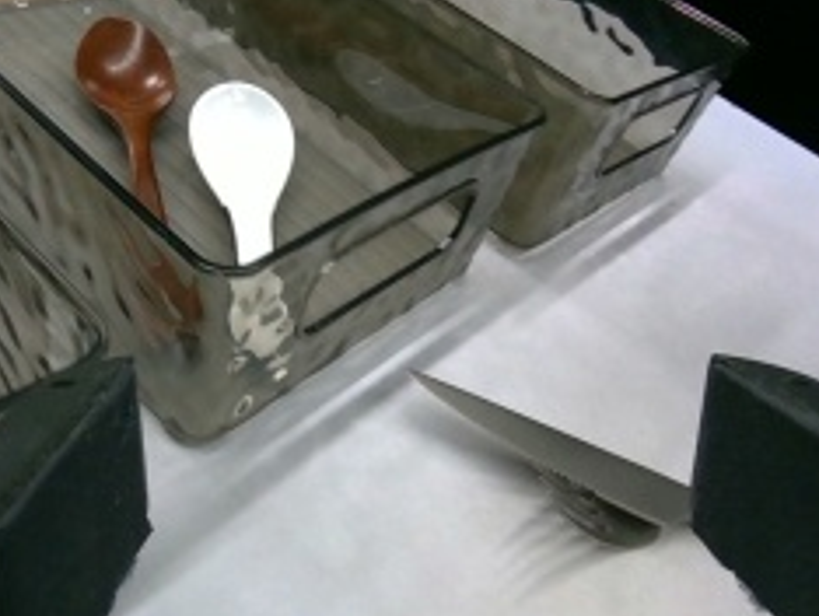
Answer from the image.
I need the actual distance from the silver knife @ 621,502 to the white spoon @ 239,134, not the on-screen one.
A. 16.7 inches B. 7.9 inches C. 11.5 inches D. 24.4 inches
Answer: B
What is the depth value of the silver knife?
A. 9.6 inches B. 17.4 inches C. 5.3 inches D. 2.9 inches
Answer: A
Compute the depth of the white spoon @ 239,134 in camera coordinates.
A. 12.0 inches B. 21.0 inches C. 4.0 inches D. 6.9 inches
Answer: A
